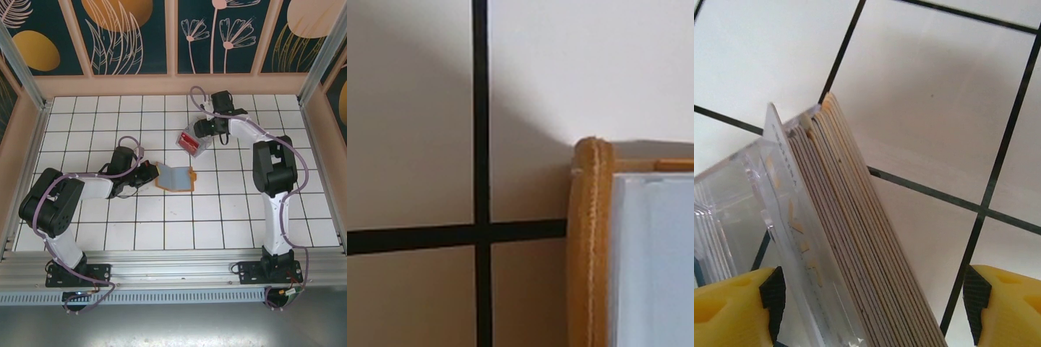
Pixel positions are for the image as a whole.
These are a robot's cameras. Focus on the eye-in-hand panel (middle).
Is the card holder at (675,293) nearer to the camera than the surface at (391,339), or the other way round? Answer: The surface at (391,339) is in front.
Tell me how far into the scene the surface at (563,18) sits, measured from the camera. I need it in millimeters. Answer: Approximately 153 mm.
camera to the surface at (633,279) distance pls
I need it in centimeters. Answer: Roughly 15.9 cm from the viewpoint.
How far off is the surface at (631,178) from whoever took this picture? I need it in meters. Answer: Approximately 0.162 m.
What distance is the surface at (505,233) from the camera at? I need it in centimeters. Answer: The surface at (505,233) sits about 14.0 cm away.
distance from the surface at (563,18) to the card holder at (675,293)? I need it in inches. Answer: Straight line: 2.8 in.
